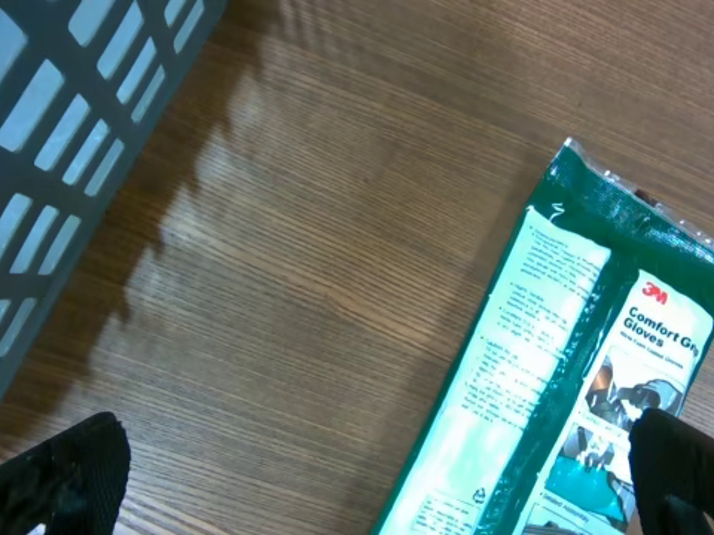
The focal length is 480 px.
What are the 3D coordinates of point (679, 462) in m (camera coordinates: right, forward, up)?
(0.053, 0.076, -0.032)

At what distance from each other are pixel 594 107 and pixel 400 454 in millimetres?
235

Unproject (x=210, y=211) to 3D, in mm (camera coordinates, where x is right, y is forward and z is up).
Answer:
(-77, 260, 30)

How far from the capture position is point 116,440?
0.302 feet

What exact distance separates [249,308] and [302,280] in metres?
0.032

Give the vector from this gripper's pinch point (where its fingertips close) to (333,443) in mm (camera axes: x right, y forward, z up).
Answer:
(-16, 159, -59)

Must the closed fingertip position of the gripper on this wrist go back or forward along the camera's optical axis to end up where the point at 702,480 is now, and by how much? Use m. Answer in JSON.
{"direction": "back", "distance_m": 0.025}

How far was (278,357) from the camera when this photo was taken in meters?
0.256

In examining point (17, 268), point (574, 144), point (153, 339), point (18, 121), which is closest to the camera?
point (18, 121)

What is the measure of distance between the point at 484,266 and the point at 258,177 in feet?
0.442

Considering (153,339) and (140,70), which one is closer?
(140,70)

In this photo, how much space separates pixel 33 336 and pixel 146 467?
0.276ft

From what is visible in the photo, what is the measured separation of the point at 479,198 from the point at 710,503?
221 mm

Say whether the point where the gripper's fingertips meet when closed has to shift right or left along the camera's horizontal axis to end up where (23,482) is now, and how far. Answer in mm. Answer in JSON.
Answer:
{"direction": "left", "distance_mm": 51}

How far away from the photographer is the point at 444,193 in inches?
10.75

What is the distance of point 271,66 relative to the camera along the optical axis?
0.891 ft

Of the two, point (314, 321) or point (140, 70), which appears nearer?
point (140, 70)

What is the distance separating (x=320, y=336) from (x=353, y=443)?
0.059 metres

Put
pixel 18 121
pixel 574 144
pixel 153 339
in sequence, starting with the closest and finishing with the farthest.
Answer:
pixel 18 121 < pixel 153 339 < pixel 574 144

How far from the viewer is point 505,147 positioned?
0.280m

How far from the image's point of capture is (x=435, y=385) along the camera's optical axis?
26.2 cm

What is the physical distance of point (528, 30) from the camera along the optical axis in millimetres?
289

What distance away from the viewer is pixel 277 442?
9.91 inches

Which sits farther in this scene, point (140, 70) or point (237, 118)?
point (237, 118)

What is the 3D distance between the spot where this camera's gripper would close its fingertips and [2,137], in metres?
0.127

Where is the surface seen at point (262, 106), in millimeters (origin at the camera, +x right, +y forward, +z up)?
(-52, 269, 89)

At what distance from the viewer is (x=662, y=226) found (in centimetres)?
27.6
